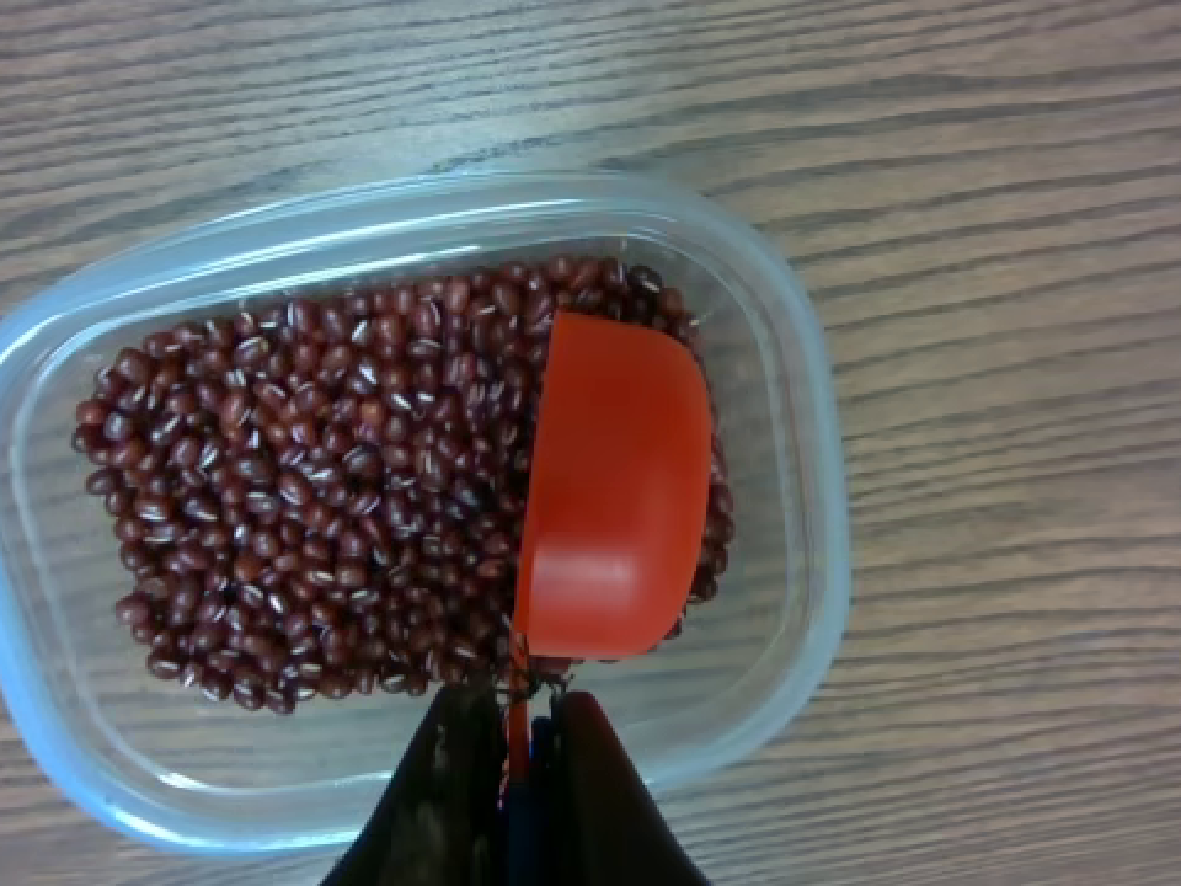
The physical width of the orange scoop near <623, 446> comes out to 29 mm.
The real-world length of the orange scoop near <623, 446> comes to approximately 57 mm.
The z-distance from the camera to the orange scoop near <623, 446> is 127 mm.
